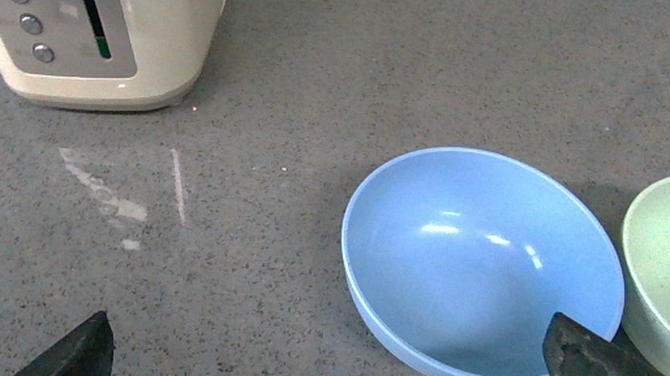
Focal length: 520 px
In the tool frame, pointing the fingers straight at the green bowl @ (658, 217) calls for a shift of 19.8 cm right and 6.7 cm down.
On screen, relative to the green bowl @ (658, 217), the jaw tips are lower.
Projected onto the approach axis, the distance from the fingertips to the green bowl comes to 16.4 cm.
